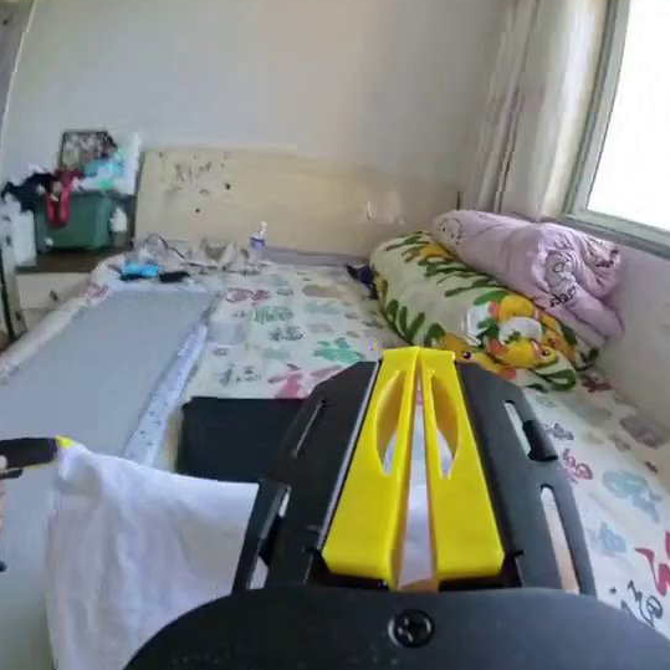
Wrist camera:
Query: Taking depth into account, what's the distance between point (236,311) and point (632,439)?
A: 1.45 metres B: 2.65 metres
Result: A: 1.45 metres
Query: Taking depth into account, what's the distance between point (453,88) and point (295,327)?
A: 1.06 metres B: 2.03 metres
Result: B: 2.03 metres
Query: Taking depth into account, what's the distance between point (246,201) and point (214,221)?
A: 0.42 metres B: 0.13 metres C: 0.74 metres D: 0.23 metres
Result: D: 0.23 metres
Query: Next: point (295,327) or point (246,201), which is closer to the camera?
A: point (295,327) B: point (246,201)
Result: A: point (295,327)
